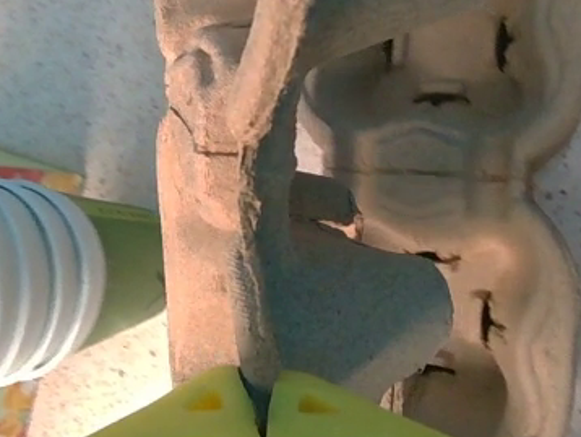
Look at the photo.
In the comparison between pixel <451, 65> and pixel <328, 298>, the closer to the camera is pixel <328, 298>.
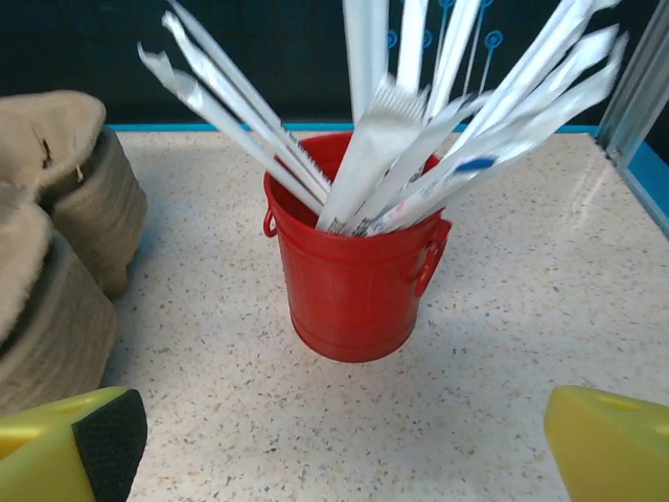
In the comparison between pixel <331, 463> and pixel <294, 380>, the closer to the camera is pixel <331, 463>.
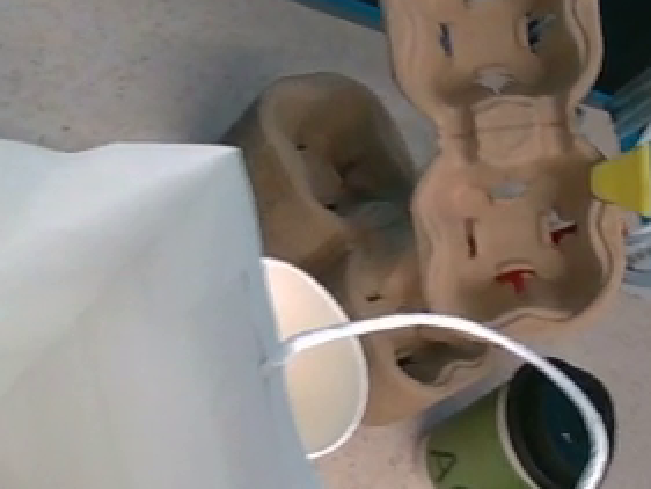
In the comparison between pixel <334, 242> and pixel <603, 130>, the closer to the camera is pixel <334, 242>.
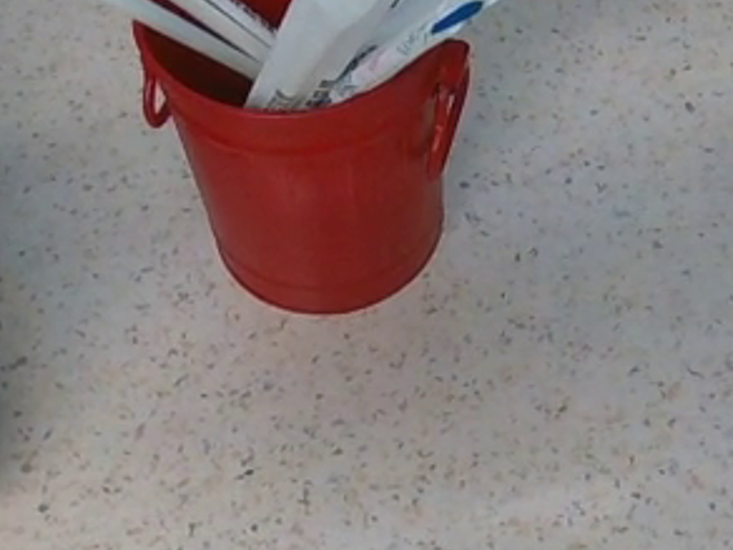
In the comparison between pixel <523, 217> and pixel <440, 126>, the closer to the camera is pixel <440, 126>.
